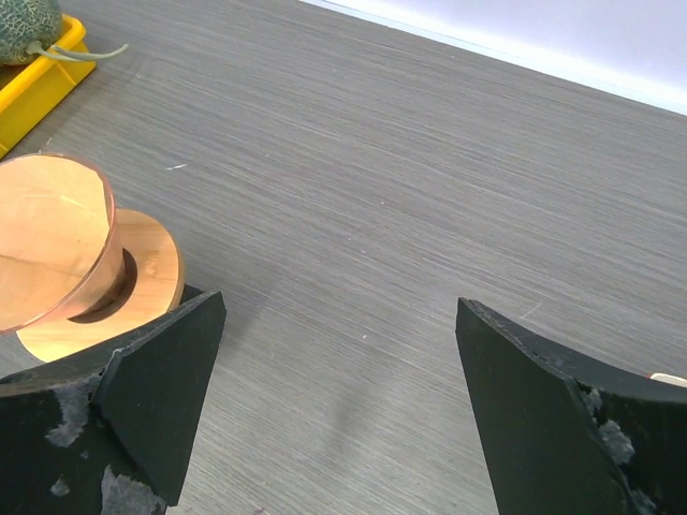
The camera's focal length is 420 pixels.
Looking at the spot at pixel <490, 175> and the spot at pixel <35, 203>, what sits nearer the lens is the spot at pixel <35, 203>.
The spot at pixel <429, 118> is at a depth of 51.9 cm.
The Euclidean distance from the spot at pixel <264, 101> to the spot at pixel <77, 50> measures 25.9 cm.
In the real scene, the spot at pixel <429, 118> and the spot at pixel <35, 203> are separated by 41.8 cm, point to point.
